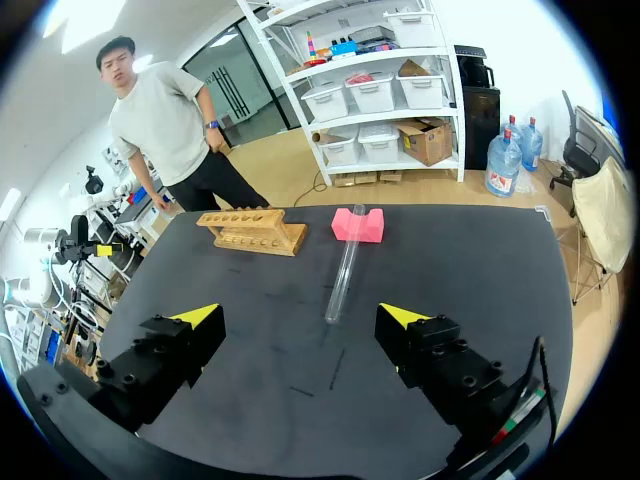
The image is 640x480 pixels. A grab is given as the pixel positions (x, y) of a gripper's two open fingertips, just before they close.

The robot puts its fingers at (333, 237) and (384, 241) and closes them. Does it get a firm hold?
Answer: Yes

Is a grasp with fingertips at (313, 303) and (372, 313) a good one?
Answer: No

